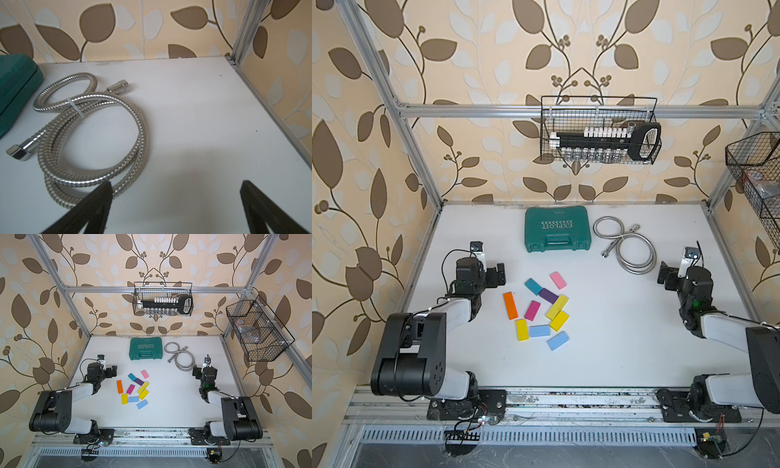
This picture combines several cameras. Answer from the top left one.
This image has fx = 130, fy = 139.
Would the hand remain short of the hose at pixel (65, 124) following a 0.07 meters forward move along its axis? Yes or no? Yes
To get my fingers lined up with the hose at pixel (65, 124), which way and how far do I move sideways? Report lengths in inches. Something like 7.1 inches left.
